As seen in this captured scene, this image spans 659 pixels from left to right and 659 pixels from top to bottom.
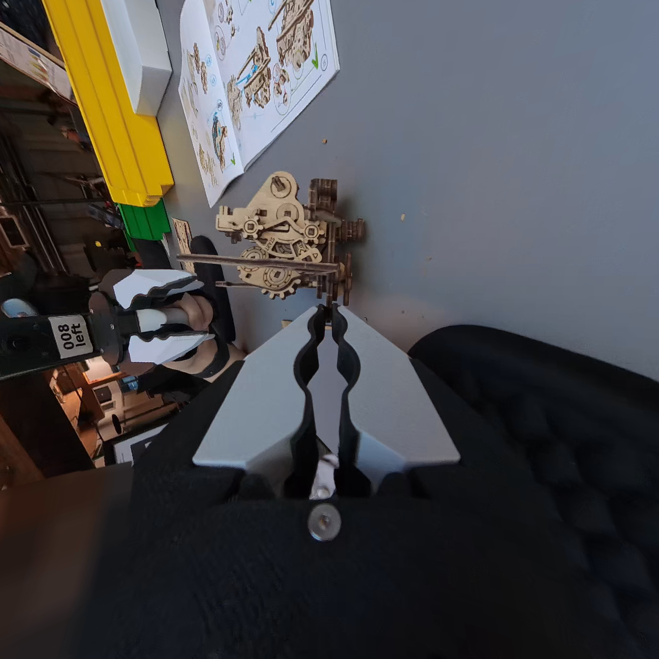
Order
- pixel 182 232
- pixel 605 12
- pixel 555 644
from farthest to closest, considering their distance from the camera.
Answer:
pixel 182 232 > pixel 605 12 > pixel 555 644

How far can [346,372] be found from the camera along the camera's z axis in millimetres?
109

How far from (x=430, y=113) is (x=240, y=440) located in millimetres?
136

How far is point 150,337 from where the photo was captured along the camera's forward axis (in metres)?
0.248

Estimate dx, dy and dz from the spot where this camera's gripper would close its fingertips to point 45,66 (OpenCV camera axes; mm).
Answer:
(-883, -805, 708)

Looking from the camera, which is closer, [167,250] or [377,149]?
[377,149]

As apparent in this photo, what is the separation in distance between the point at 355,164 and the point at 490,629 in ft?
0.563

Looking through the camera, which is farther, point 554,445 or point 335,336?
point 335,336

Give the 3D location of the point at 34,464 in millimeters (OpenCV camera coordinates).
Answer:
(-4365, 2006, 4095)

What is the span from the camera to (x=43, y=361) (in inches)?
9.36

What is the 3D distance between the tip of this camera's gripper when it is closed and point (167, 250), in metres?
1.034

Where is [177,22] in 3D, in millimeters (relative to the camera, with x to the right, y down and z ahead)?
(-156, -317, 285)

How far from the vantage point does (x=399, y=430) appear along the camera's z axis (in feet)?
0.233

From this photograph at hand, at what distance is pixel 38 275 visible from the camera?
1.043 m

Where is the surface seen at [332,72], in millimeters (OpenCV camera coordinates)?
(1, -132, 142)

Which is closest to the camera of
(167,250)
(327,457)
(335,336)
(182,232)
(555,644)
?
(555,644)

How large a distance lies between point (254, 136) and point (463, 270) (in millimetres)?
203

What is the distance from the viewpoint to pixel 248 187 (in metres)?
0.267

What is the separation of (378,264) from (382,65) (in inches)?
3.39

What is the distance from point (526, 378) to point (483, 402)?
19mm

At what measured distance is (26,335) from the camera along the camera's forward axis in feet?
0.753

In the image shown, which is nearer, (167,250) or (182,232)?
(182,232)

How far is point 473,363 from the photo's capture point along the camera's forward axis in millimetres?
109

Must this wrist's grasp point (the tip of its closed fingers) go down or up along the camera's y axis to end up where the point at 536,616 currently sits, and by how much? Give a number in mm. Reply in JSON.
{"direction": "down", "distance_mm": 55}

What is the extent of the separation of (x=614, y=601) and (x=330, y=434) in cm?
21.4

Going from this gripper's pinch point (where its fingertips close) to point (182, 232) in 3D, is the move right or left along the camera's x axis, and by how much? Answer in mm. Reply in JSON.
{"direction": "left", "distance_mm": 313}

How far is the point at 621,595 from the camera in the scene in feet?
0.289
